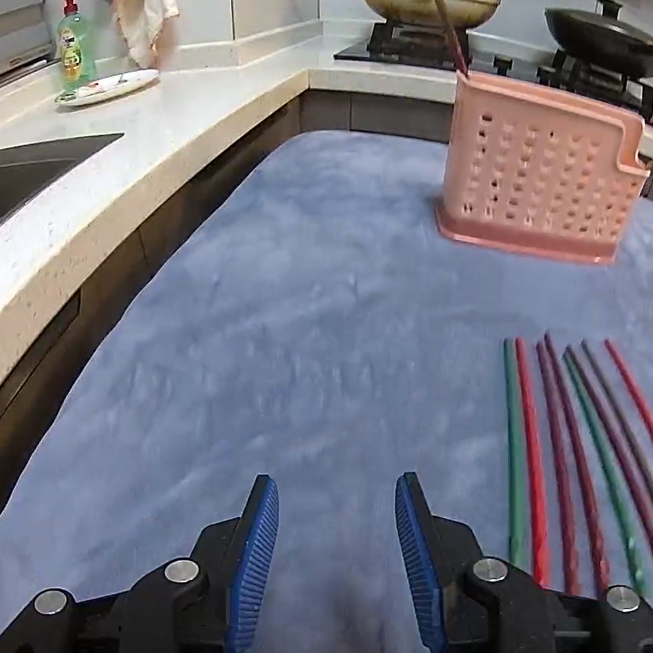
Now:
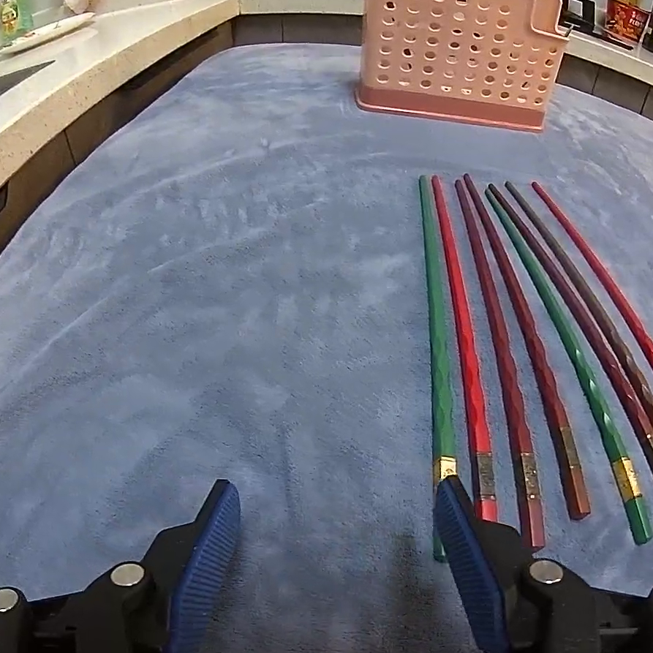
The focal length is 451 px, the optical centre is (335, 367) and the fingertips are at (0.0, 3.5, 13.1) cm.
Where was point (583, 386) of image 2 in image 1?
[631, 571]
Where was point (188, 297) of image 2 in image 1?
[291, 480]
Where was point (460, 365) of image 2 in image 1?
[532, 558]
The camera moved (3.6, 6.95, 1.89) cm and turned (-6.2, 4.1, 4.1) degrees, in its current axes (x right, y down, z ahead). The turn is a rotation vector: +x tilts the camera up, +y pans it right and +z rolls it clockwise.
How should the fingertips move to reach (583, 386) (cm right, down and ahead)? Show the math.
In image 1: (631, 571)
Lens distortion: too large to triangulate
Depth ≈ 19.5 cm
Right of the camera ≈ 12.0 cm
Down from the camera ≈ 0.9 cm
Offset = (right, down, depth) - fingertips = (12.0, 0.9, 19.5) - (0.0, 3.5, 13.1) = (12.0, -2.6, 6.4) cm
Between the fingers? no
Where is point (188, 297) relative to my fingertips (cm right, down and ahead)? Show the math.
In image 1: (291, 480)
Lens distortion: small
Corrected for the turn = (291, 480) rotated by (6.2, -4.1, -4.1) degrees = (266, 434)
Disparity in y = 434 - 297 = 137 px
Pixels from centre = 434 - 367 = 67 px
Depth = (focal length * move down - pixels from centre * move ahead) / disparity = (451 * 6.95 - 67 * 1.89) / 137 = (3134.45 - 126.63) / 137 = 3007.82 / 137 = 22.0 cm
Right of the camera ≈ -7.5 cm
Down from the camera ≈ -3.6 cm
Offset = (right, down, depth) - fingertips = (-7.5, -3.6, 22.0) - (0.0, 3.5, 13.1) = (-7.5, -7.1, 8.9) cm
Between the fingers? no
